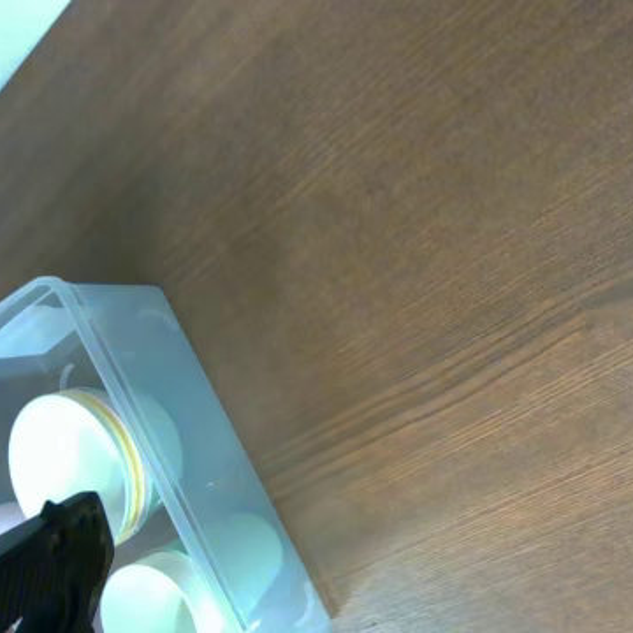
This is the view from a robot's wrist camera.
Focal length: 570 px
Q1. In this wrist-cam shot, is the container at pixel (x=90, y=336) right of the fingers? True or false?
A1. false

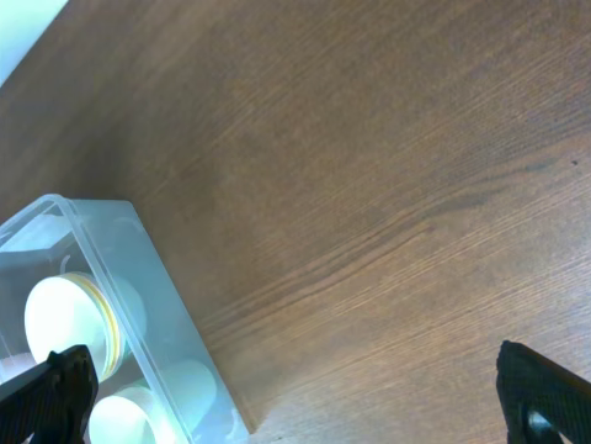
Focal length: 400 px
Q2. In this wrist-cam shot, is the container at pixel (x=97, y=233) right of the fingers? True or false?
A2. false

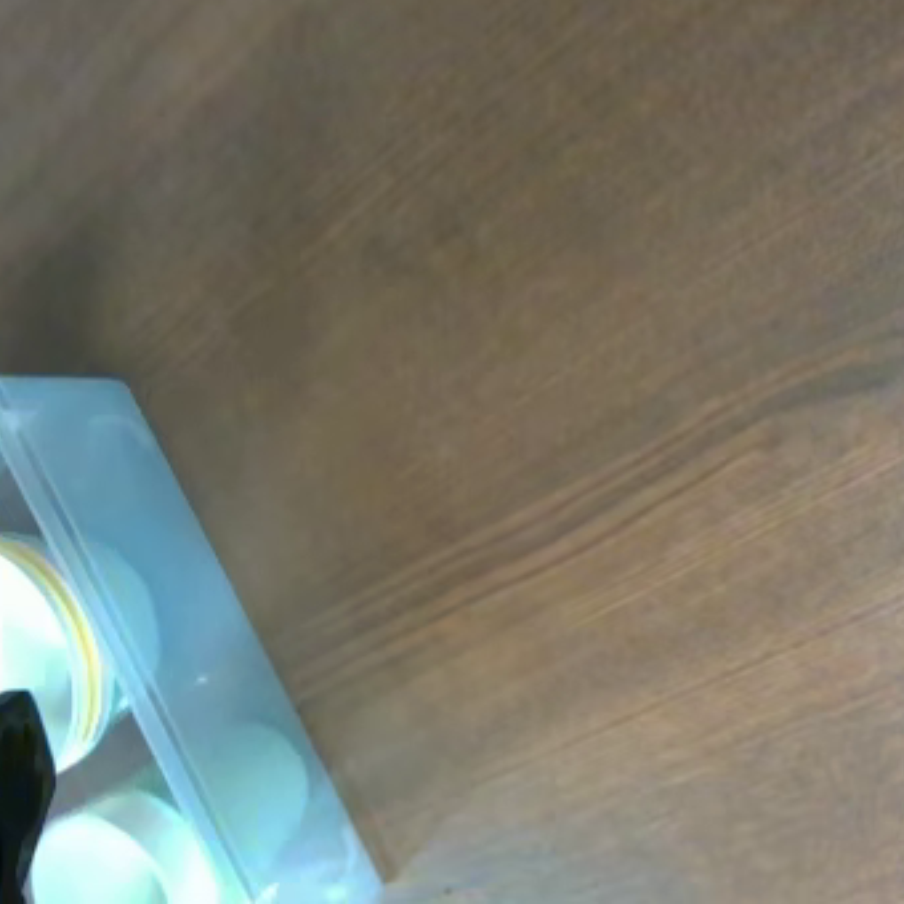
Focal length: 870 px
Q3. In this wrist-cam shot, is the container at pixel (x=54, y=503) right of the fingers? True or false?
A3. false

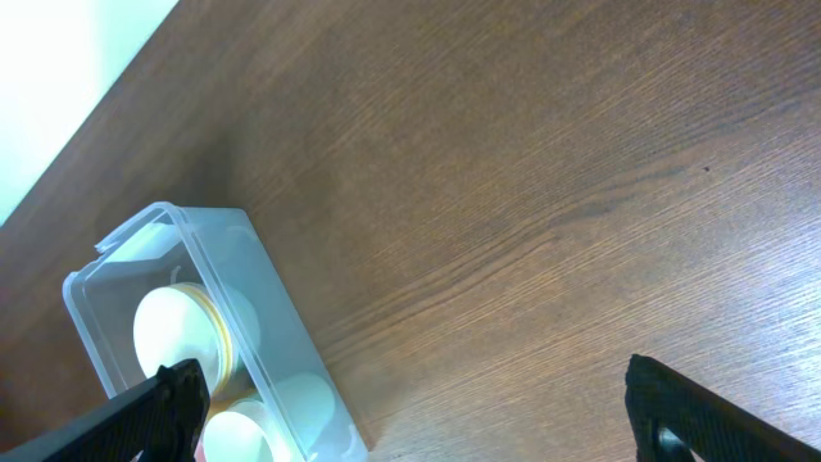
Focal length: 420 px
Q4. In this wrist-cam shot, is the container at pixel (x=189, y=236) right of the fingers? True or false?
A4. false

